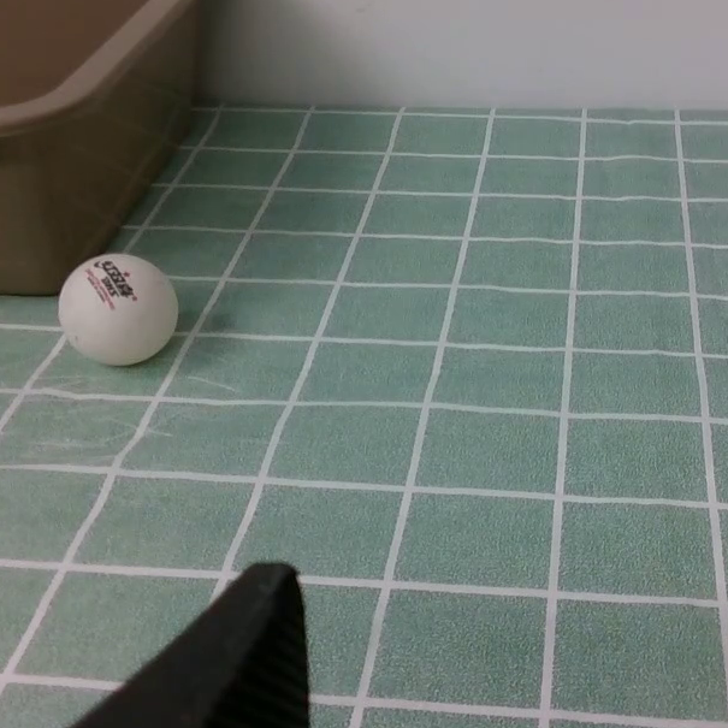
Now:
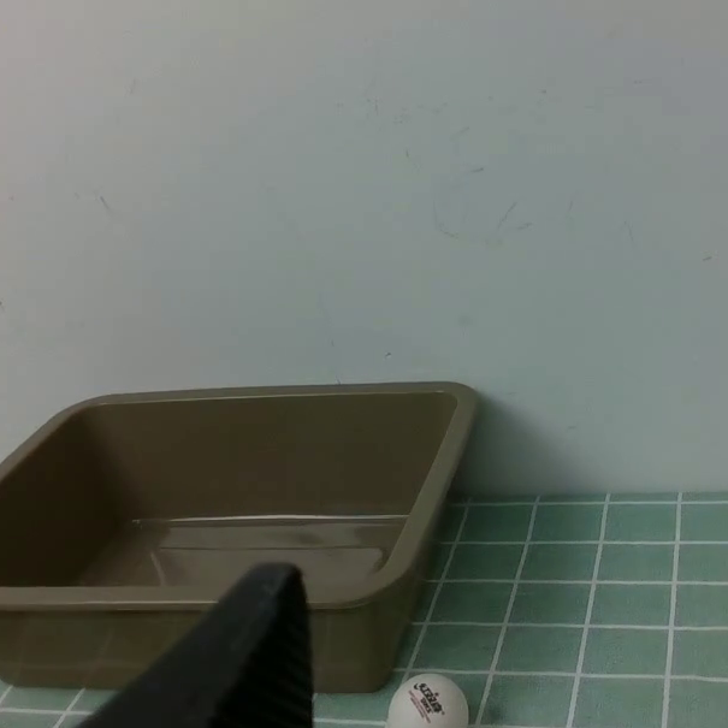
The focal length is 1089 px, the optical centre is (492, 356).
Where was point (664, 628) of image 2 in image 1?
[457, 239]
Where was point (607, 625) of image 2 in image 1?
[383, 234]
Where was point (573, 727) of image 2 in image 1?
[324, 336]
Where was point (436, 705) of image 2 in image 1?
[124, 288]
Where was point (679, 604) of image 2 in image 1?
[479, 216]
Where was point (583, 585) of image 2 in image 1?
[358, 194]
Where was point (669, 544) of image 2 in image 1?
[474, 157]
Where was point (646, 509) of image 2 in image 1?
[450, 122]
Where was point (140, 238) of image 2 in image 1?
out of view
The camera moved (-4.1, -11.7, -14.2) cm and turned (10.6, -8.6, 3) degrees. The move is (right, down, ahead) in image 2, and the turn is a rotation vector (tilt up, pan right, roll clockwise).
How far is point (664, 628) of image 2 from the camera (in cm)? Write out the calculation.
In image 1: (457, 239)
Lens distortion: small
Without the rotation = (457, 239) rotated by (-10.6, 8.6, -3) degrees = (621, 439)
Disparity in y = 439 - 628 = -189 px
Pixels from centre = 439 - 356 = 83 px
Depth = (focal length * move down - pixels from centre * move ahead) / disparity = (1089 * (-11.7) - 83 * (-14.2)) / (-189) = (-12741.3 - (-1178.6)) / (-189) = -11562.7 / (-189) = 61.2 cm
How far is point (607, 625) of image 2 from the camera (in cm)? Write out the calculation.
In image 1: (383, 234)
Lens distortion: small
Without the rotation = (383, 234) rotated by (-10.6, 8.6, -3) degrees = (546, 438)
Disparity in y = 438 - 625 = -187 px
Pixels from centre = 438 - 356 = 82 px
Depth = (focal length * move down - pixels from centre * move ahead) / disparity = (1089 * (-11.7) - 82 * (-14.2)) / (-187) = (-12741.3 - (-1164.4)) / (-187) = -11576.9 / (-187) = 61.9 cm
